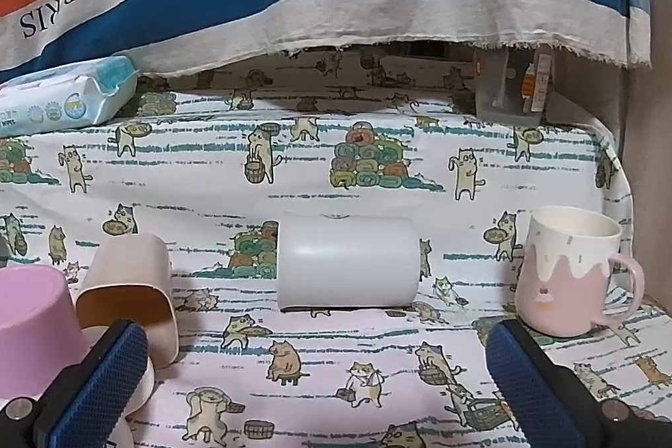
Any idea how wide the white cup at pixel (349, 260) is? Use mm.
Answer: Approx. 73 mm
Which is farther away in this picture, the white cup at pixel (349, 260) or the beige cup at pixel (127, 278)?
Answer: The white cup
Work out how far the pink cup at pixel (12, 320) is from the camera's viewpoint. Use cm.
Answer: Approx. 12.0 cm
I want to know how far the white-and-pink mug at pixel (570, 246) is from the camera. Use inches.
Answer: Approx. 10.1 in
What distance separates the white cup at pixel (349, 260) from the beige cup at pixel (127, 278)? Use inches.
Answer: Approx. 6.3 in
